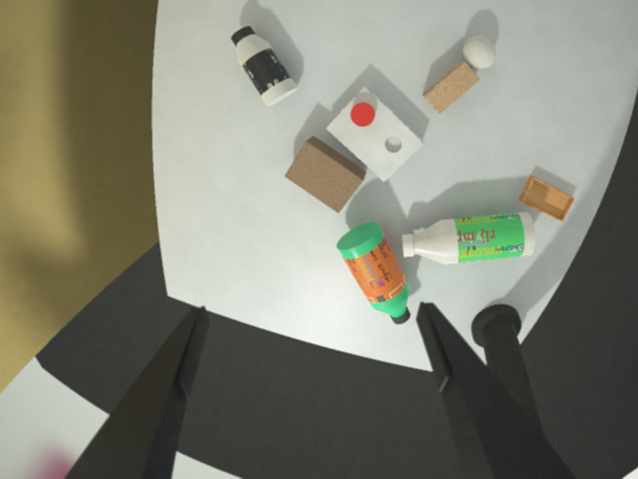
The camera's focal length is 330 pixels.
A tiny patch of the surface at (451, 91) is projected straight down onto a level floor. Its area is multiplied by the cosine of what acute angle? ~0 degrees.
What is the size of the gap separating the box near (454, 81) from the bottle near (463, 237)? ~13.8 cm.
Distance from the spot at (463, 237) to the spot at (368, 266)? ~12.8 cm.
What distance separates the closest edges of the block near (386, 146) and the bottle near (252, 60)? ~6.1 cm.
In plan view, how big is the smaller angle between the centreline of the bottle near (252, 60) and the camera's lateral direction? ~59 degrees.
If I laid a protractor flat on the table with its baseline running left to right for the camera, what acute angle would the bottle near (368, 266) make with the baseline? ~60 degrees.
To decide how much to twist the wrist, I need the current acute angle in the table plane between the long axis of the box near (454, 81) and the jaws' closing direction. ~46 degrees.
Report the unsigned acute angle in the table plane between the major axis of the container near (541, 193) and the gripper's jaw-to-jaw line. ~14 degrees.
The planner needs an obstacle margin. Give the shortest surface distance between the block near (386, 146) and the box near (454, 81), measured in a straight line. ~4.0 cm.
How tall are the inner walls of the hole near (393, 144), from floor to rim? ~0.7 cm.
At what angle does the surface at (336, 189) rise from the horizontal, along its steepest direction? ~0 degrees.
